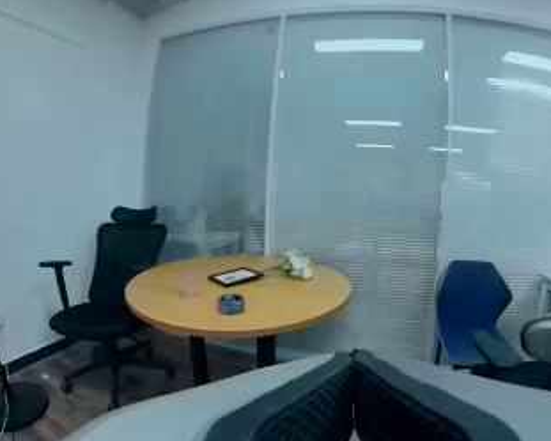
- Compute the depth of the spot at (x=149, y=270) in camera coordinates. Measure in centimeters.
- 132.7 cm.
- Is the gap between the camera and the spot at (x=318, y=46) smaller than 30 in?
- No.
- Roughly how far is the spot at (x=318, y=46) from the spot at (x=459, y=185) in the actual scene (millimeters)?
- 1239 mm.
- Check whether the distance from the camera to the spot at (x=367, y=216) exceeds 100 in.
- No.
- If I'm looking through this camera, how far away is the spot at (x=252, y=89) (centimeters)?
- 172.9 cm.
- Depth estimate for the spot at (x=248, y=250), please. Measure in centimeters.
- 181.4 cm.
